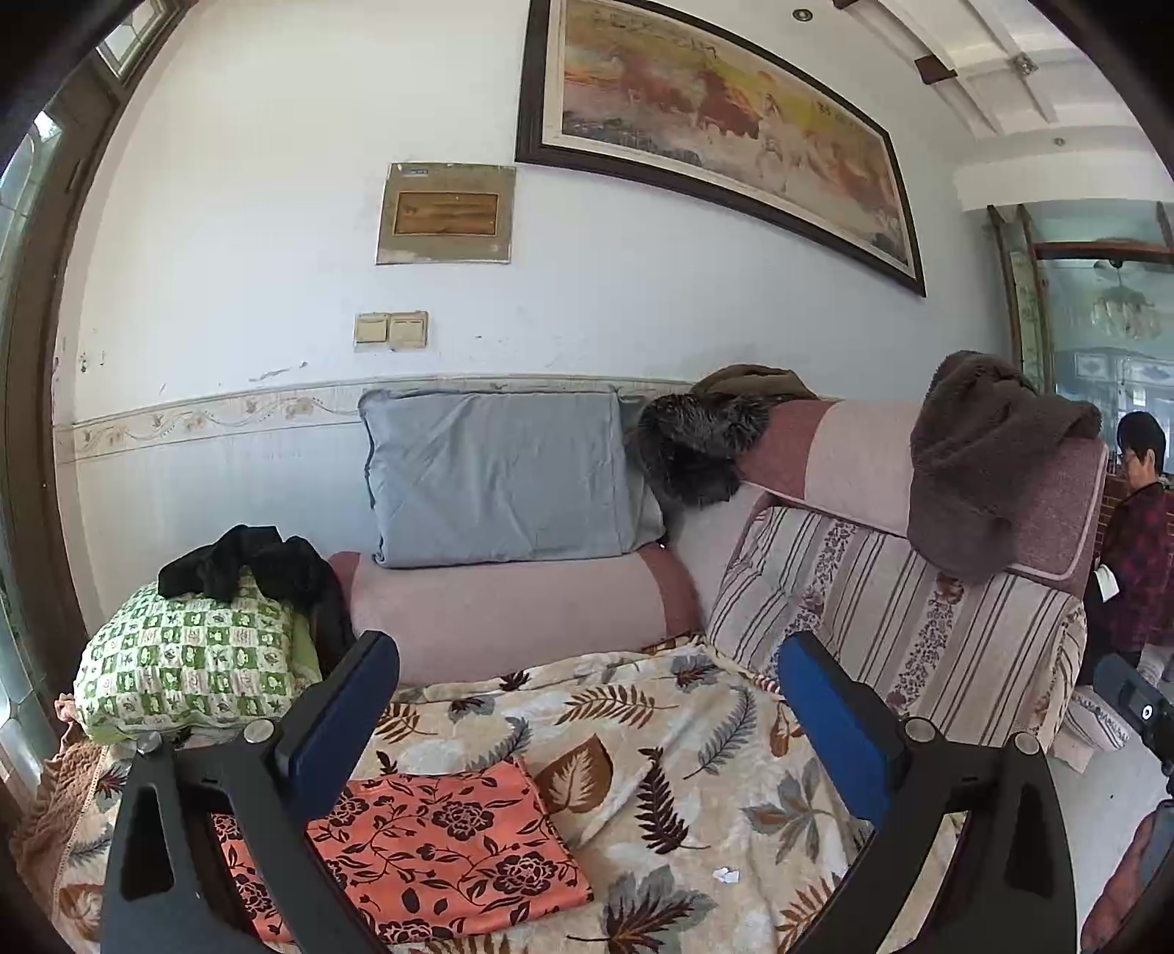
How much is the width of the grey pillow near [470, 475] (metres)? A rough figure will do. Number only.
0.36
hey which is further back, the black garment near [291, 571] or the grey pillow near [470, 475]
grey pillow
